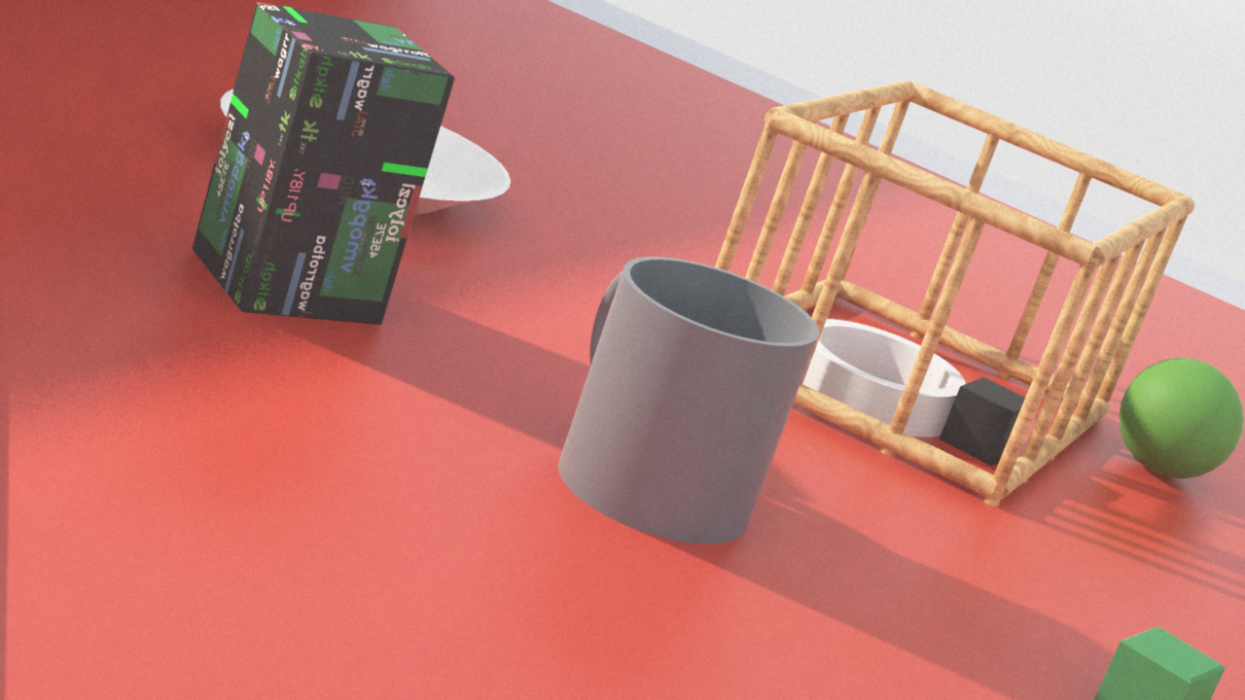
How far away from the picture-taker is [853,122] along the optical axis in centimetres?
556.4

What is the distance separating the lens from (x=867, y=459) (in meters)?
1.09

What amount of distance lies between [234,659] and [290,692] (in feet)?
0.08

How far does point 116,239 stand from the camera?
1048 millimetres

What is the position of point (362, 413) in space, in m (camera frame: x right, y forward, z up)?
(-0.113, 0.949, -0.028)

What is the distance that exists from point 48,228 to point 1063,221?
570mm

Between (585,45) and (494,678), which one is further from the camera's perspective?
(585,45)

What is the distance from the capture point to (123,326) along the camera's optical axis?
0.96 meters

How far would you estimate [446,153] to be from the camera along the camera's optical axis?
130.3 centimetres

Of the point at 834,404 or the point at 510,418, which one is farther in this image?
the point at 834,404

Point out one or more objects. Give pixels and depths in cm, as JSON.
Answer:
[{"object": "mug", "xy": [685, 399], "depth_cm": 90.6}]

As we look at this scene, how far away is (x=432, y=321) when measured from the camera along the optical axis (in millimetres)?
1080

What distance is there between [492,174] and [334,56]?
0.30 meters

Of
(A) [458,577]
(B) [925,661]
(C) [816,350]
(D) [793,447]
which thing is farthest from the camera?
(C) [816,350]

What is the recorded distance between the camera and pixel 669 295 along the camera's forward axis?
976mm

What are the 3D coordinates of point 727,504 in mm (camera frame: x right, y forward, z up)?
(45, 931, -66)

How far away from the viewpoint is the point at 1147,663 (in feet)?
2.91

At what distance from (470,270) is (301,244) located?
0.558ft
